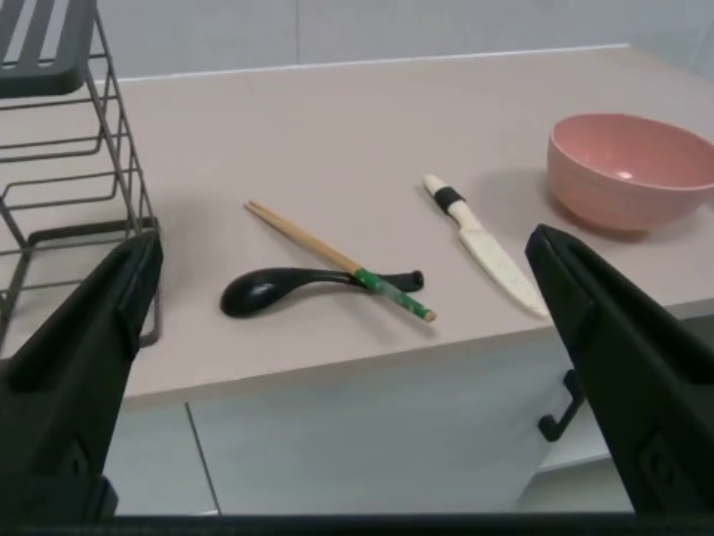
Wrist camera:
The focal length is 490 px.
the point at (469,230) vs the point at (475,323) closest: the point at (475,323)
the point at (485,286) z-depth: 0.414 m
camera range to the point at (415,451): 0.504 m
the point at (403,116) camera distance: 0.662 m
sensor-to-point at (281,250) distance: 0.431 m
the point at (485,125) depth (from camera): 0.652 m
the point at (475,323) / the point at (485,286) distance: 0.046 m
